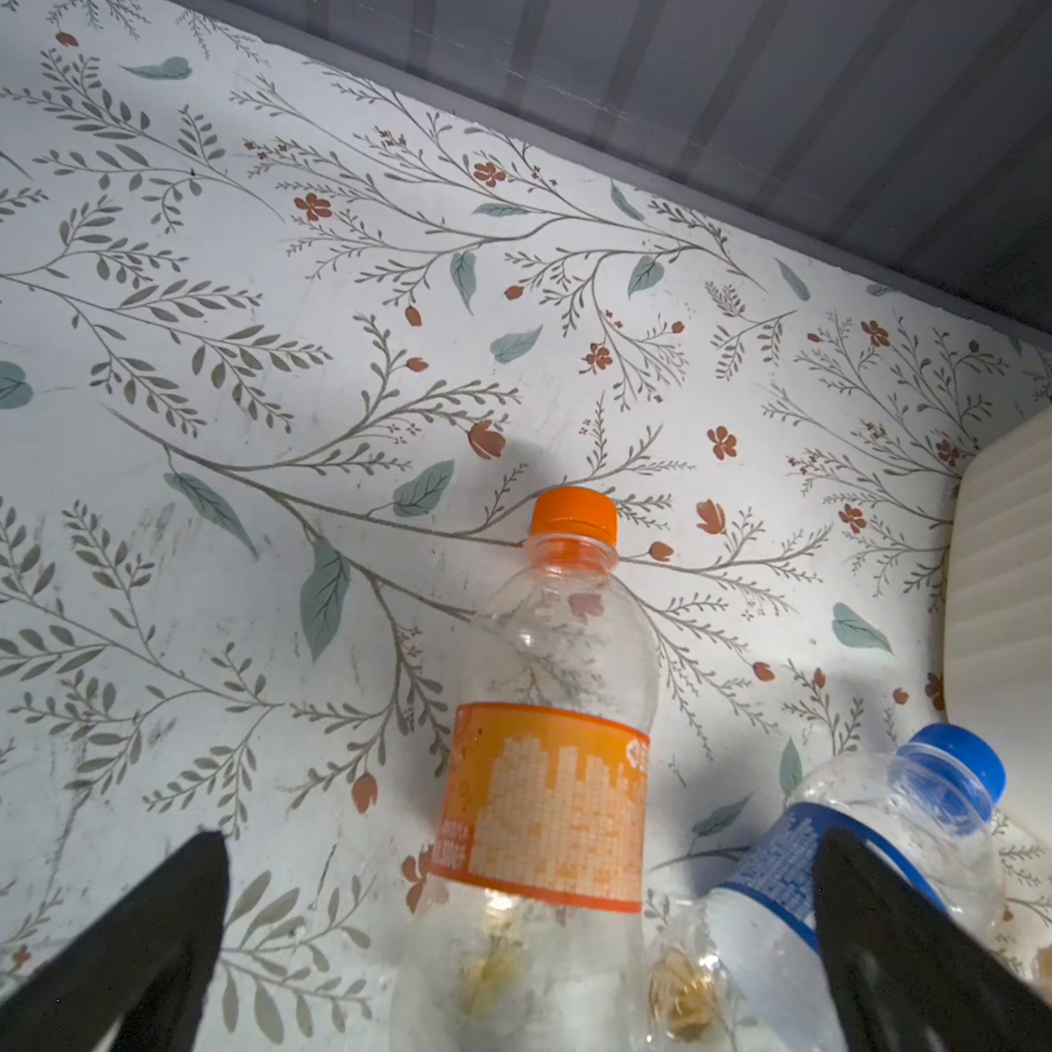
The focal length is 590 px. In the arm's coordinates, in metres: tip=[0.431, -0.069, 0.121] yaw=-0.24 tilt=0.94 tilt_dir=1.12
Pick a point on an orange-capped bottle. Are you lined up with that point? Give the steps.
Orange-capped bottle: at (496, 991)
Going straight down, the gripper lands at: (443, 853)
Error right in the image ≈ 0.024 m
Error up in the image ≈ -0.035 m
Image right, in the arm's axes = (cos(yaw), sin(yaw)) = (cos(-0.24), sin(-0.24)) = (0.971, -0.238)
Image up, in the arm's axes = (-sin(yaw), cos(yaw)) = (0.238, 0.971)
Move = error right × image right + error up × image up = 0.024 × (0.971, -0.238) + (-0.035) × (0.238, 0.971) = (0.015, -0.040) m
New position = tip + move = (0.431, -0.069) + (0.015, -0.040) = (0.446, -0.109) m
Length of the move = √(0.015² + (-0.040)²) = 0.043 m
Lined up (within 0.02 m)? 0.043 ≥ 0.02, so no
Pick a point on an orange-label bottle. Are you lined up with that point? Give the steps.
Orange-label bottle: at (543, 813)
Going straight down, the gripper lands at: (443, 853)
Error right in the image ≈ 0.024 m
Error up in the image ≈ 0.009 m
Image right, in the arm's axes = (cos(yaw), sin(yaw)) = (cos(-0.24), sin(-0.24)) = (0.971, -0.238)
Image up, in the arm's axes = (-sin(yaw), cos(yaw)) = (0.238, 0.971)
Move = error right × image right + error up × image up = 0.024 × (0.971, -0.238) + 0.009 × (0.238, 0.971) = (0.025, 0.003) m
New position = tip + move = (0.431, -0.069) + (0.025, 0.003) = (0.456, -0.066) m
Length of the move = √(0.025² + 0.003²) = 0.025 m
Lined up (within 0.02 m)? 0.025 ≥ 0.02, so no
